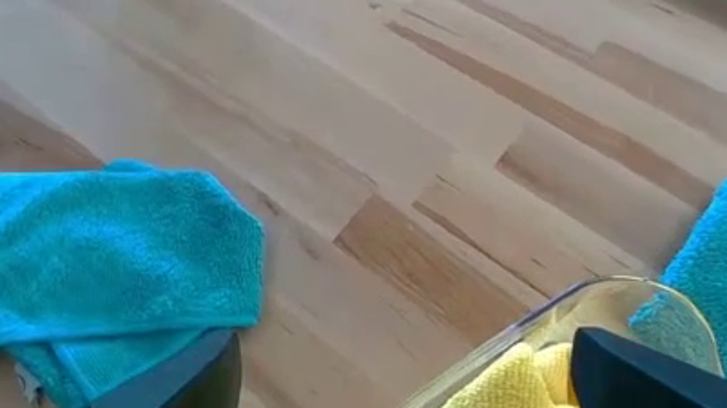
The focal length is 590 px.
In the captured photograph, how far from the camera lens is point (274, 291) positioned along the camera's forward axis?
12.45 inches

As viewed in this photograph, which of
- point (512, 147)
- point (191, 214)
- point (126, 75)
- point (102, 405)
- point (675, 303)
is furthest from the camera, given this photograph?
point (126, 75)

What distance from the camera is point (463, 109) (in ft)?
1.170

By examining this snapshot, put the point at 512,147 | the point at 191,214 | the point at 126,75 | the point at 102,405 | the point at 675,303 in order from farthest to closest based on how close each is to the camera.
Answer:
the point at 126,75
the point at 512,147
the point at 191,214
the point at 675,303
the point at 102,405

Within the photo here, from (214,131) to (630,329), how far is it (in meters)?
0.258

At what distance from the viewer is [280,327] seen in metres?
0.307

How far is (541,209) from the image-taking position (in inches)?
12.77

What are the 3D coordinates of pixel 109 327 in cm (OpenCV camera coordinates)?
(-12.9, 6.3, 29.2)

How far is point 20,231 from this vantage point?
1.044ft

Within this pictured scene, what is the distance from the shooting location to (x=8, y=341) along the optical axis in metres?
0.292

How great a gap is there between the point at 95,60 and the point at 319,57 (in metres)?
0.152

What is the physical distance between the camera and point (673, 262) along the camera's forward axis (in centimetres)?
28.4

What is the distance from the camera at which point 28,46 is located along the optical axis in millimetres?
408

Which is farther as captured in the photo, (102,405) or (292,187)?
(292,187)

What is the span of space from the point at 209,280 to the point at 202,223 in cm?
3.1

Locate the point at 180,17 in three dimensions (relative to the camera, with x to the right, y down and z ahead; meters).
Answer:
(-0.124, -0.125, 0.407)

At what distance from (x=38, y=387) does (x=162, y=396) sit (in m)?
0.277

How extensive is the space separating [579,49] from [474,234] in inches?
5.50

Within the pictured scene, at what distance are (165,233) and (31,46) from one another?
0.653 feet

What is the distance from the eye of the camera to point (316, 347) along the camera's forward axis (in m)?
0.301

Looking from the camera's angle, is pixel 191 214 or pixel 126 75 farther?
pixel 126 75

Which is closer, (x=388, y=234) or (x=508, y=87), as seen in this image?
(x=388, y=234)

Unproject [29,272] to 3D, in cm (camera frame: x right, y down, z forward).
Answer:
(-17.7, 3.7, 30.7)
